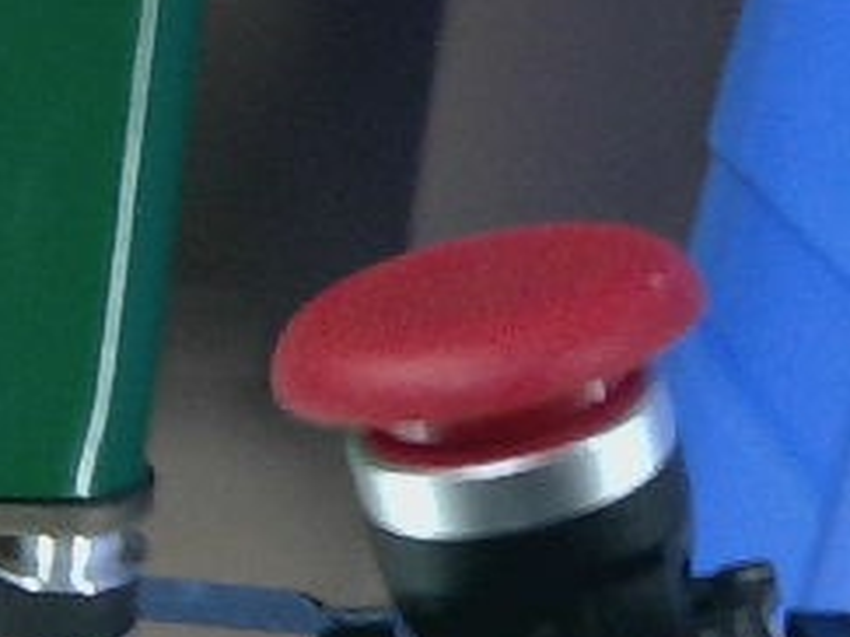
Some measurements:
Taking its longest dimension, the red-capped button seen at x=512, y=337 measures about 0.039 m.
The red-capped button seen at x=512, y=337 lies at roughly 0.141 m from the camera.
